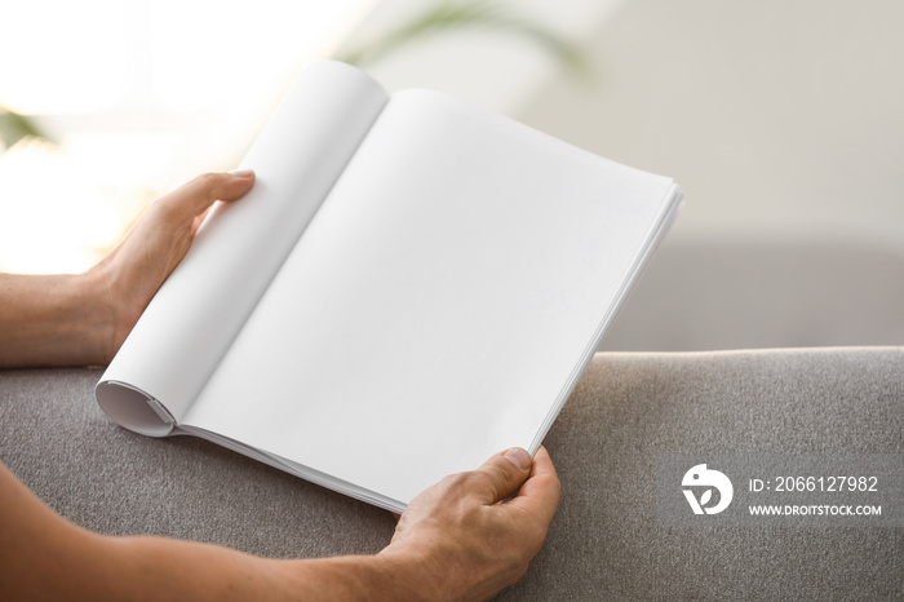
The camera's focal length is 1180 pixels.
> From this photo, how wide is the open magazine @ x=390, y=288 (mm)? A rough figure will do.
~250 millimeters
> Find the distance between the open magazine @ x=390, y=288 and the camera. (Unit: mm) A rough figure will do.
~700 millimeters
